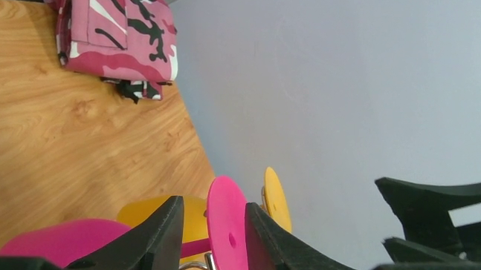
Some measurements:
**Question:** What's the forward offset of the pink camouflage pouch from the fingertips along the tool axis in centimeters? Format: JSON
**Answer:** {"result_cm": 36.7}

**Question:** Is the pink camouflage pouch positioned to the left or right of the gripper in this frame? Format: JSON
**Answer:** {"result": "left"}

